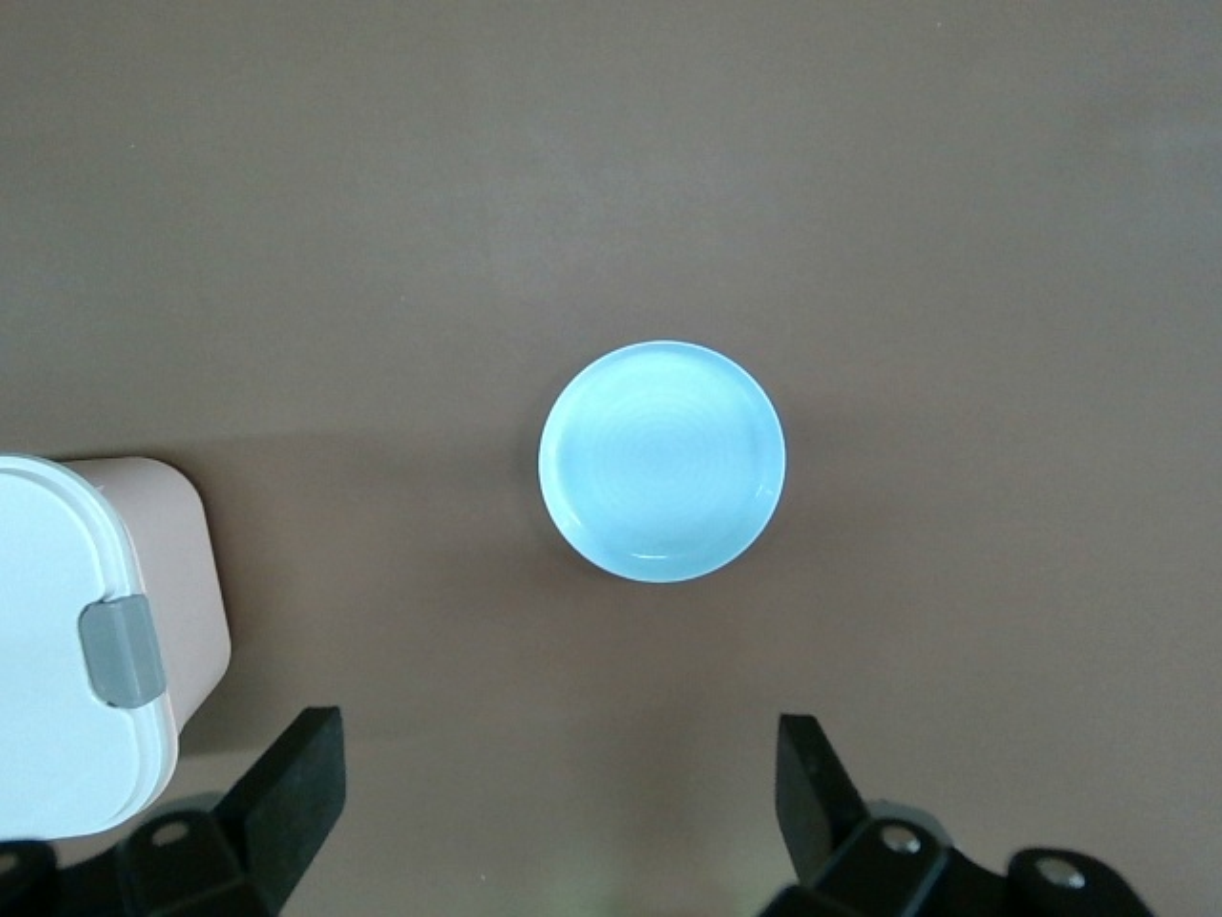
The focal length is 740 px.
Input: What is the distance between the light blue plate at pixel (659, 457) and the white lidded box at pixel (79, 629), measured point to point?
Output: 38 centimeters
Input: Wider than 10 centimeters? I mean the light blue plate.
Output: yes
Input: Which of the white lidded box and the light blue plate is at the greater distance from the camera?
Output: the light blue plate
